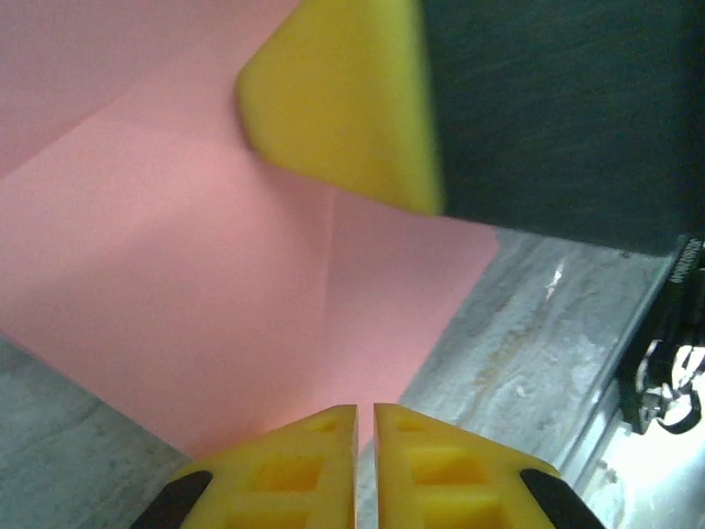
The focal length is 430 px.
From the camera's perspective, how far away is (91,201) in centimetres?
6.7

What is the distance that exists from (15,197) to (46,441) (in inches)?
1.53

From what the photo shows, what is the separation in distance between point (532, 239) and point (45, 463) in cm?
15.0

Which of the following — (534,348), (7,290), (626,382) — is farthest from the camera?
(626,382)

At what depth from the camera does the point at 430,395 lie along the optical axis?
0.13m

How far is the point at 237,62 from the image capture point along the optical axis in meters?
0.08

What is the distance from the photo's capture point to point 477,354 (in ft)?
0.48

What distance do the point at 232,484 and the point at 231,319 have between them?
0.109ft

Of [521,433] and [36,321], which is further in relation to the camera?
[521,433]

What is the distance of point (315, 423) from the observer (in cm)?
8.1

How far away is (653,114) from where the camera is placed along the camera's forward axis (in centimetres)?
5.0

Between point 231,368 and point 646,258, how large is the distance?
24.5 cm

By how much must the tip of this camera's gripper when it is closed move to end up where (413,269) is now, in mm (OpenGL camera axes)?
(14, 34, -25)

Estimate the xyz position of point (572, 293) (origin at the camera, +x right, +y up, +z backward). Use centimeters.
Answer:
(9.3, -1.2, -18.7)

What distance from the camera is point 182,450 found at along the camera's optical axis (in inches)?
3.32

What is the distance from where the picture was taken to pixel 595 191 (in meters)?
0.05

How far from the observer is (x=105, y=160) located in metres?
0.07

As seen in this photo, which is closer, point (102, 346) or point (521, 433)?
point (102, 346)

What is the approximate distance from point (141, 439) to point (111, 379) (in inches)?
0.53

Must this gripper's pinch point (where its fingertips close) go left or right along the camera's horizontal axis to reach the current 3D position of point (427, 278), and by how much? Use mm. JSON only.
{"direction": "right", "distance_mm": 19}

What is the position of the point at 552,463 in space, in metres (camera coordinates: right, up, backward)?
(0.094, -0.096, -0.208)

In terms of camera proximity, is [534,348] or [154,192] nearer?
[154,192]

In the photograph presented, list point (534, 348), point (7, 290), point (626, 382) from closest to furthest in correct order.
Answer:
point (7, 290), point (534, 348), point (626, 382)

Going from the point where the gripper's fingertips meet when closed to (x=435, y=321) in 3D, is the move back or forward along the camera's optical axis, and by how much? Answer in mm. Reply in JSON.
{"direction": "forward", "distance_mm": 36}

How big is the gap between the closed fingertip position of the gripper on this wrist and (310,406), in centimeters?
1.7

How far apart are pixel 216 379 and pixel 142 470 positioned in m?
0.02

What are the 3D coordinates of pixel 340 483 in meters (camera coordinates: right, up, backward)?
(-0.002, -0.031, -0.061)
